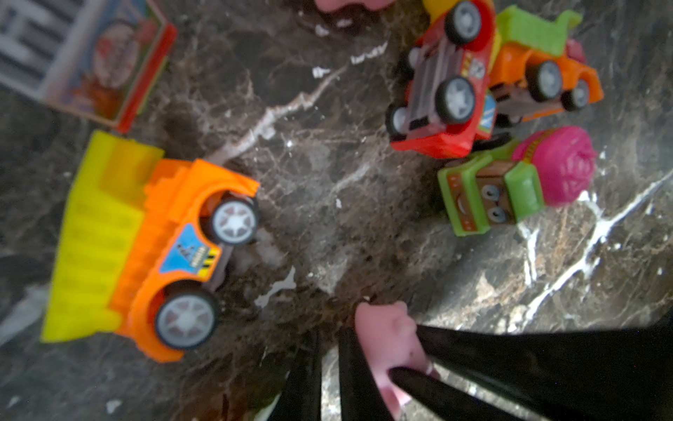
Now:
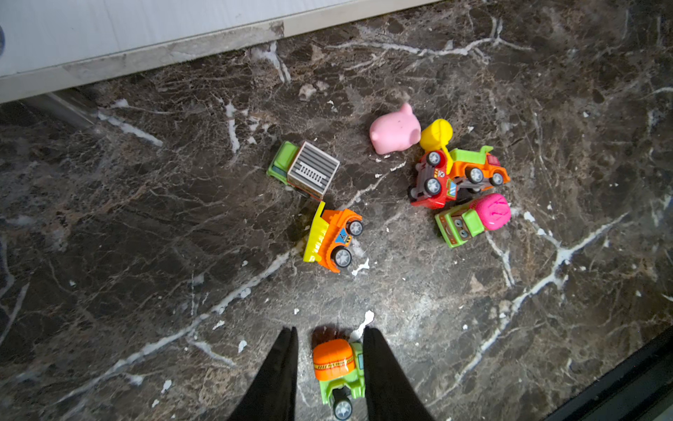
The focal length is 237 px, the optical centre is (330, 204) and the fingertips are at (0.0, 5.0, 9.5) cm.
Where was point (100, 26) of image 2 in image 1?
out of view
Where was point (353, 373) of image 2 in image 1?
out of view
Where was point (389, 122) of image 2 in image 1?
out of view
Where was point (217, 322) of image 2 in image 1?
out of view
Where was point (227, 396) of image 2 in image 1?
out of view
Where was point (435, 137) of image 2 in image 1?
out of view
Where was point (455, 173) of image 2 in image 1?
[500, 75]
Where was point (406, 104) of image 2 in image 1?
out of view
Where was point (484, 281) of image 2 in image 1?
[497, 282]
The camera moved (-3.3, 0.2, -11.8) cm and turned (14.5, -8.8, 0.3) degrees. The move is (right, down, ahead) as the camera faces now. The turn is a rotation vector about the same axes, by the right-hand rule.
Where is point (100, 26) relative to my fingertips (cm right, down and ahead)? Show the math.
Match in image 1: out of view, so can't triangulate
Depth ≈ 12.4 cm
Right of the camera ≈ -12.1 cm
Down from the camera ≈ -8.8 cm
Offset = (right, down, depth) - fingertips = (-12.1, -8.8, 12.4) - (0.0, 5.0, 9.5) = (-12.1, -13.8, 2.9) cm
Between the fingers? no
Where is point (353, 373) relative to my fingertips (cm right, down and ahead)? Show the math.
Match in image 1: out of view, so can't triangulate
Depth ≈ 16.7 cm
Right of the camera ≈ 1.6 cm
Down from the camera ≈ 11.2 cm
Offset = (right, down, depth) - fingertips = (1.6, 11.2, 16.7) - (0.0, 5.0, 9.5) = (1.6, 6.2, 7.2) cm
Between the fingers? no
